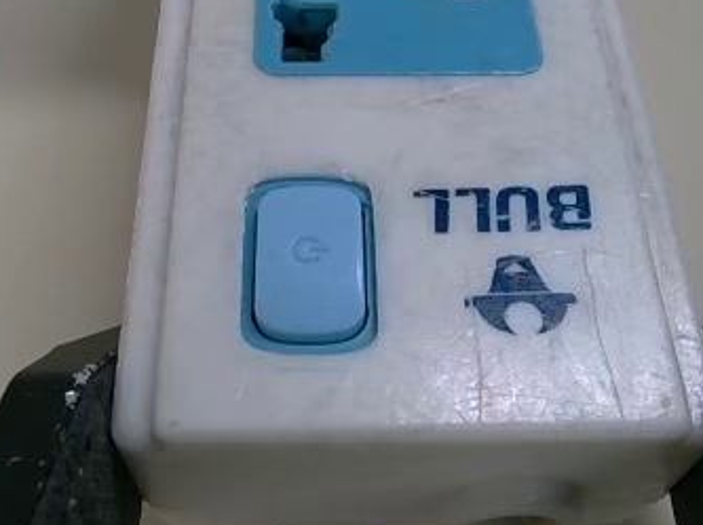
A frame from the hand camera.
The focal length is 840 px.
Report the depth difference of the point at (269, 47) with respect to the point at (41, 492). I need it in millimeters.

35 millimeters

is the point at (596, 336) closer than 35 millimeters to the camera

no

Which is farther out, the point at (366, 277) or the point at (545, 5)?

the point at (545, 5)

what is distance between the point at (41, 492) and the point at (169, 270)
I need it in millimeters.

26 millimeters

What distance is the point at (169, 270) from the camera at, in millimeters?

82 millimeters

how far is the point at (419, 289) from the point at (596, 336) in real life
I need it in millimeters.

17 millimeters

